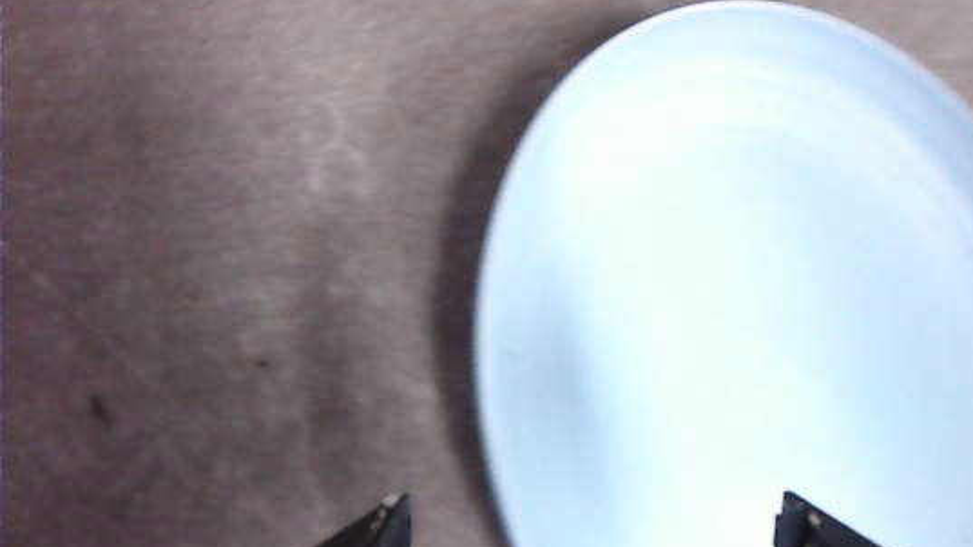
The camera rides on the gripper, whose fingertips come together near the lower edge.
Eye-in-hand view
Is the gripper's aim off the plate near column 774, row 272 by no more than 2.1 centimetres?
no
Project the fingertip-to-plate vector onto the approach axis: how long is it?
Approximately 11.1 centimetres.
